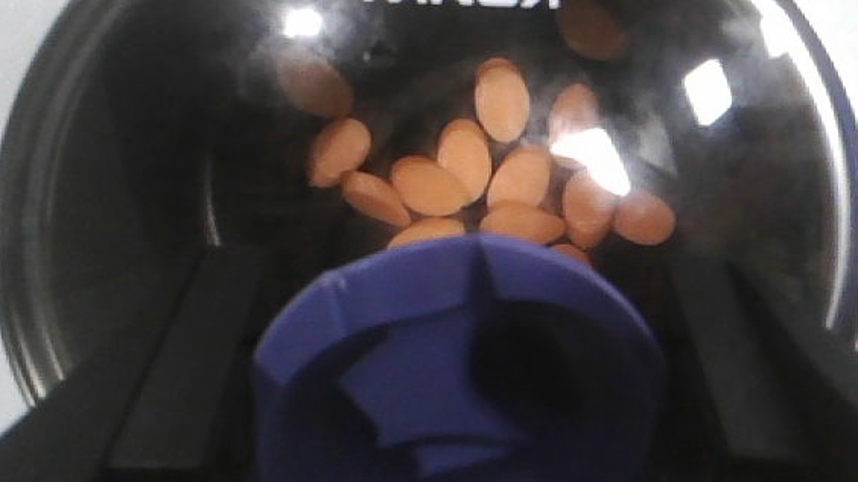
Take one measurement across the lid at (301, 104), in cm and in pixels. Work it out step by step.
Real size ≈ 17.6 cm
Opposite edges: (9, 126), (831, 67)
Apparent size = √((831 - 9)² + (126 - 67)²) = 824 px
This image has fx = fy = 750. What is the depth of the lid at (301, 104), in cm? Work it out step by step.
Distance from the camera = focal length × real size / apparent size = 750 × 17.6 / 824 = 16.0 cm
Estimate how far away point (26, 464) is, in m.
0.072
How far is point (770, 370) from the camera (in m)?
0.092
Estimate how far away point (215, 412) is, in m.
0.082
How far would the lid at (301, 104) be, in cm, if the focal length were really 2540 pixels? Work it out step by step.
Distance from the camera = focal length × real size / apparent size = 2540 × 17.6 / 824 = 54.3 cm
